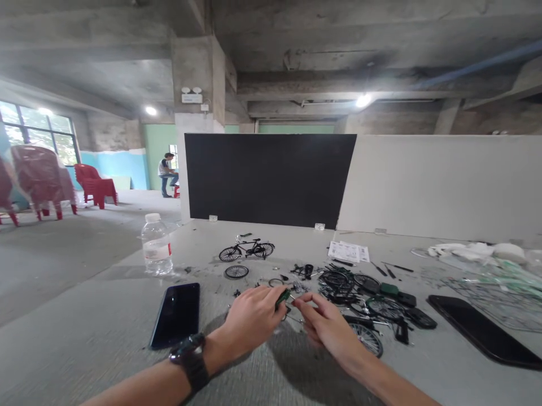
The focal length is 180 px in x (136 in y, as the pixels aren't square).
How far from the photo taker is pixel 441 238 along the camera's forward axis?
0.98 meters

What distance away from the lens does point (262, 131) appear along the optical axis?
512.3cm

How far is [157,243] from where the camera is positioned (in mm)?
468

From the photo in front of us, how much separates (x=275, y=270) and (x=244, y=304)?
9.55 inches

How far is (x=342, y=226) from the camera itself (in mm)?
948

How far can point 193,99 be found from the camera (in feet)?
5.91

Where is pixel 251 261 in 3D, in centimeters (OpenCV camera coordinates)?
(-6.6, 25.4, 57.2)

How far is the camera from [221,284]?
0.45 m

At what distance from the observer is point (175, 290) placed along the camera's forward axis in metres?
0.51

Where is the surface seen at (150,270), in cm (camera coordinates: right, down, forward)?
(-34.0, 25.3, 46.9)

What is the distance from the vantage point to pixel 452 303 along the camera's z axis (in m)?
0.48

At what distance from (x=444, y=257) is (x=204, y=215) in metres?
1.06

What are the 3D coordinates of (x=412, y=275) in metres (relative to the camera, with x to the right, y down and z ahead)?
(0.431, 0.296, 0.590)

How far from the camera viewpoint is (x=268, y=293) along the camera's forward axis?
0.31 m
